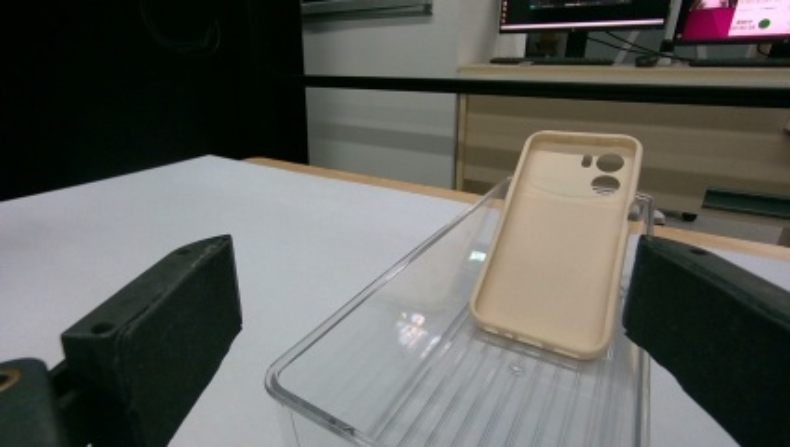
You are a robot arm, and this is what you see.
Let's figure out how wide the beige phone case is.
78mm
